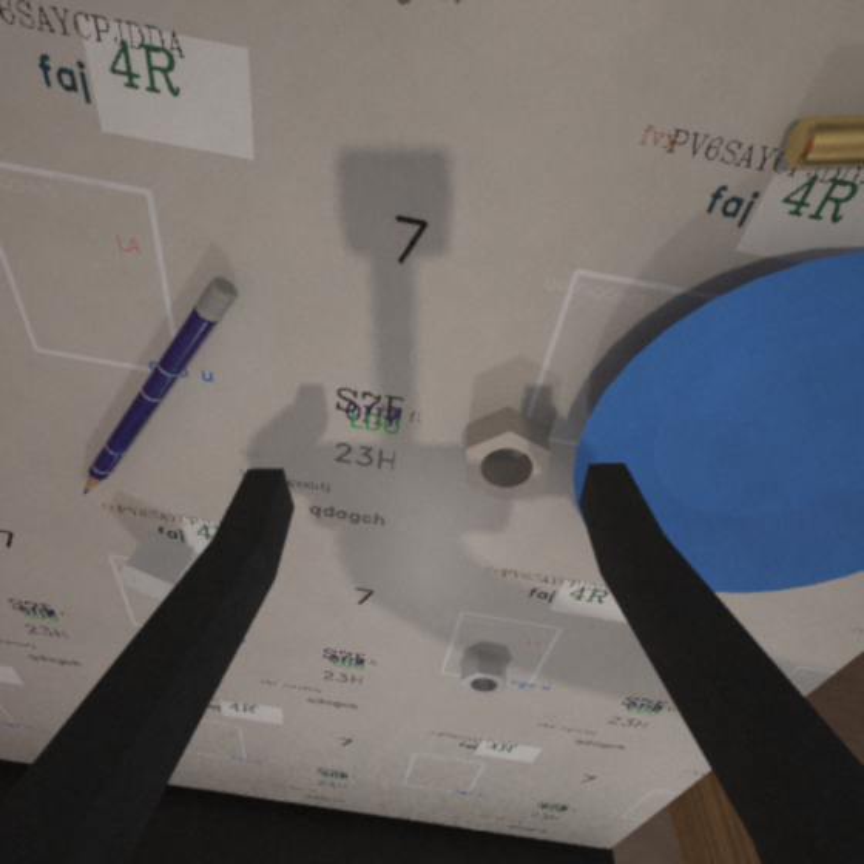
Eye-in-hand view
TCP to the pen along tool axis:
7 cm.
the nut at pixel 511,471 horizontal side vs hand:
Right.
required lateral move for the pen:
Left.
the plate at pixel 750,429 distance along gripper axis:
6 cm.
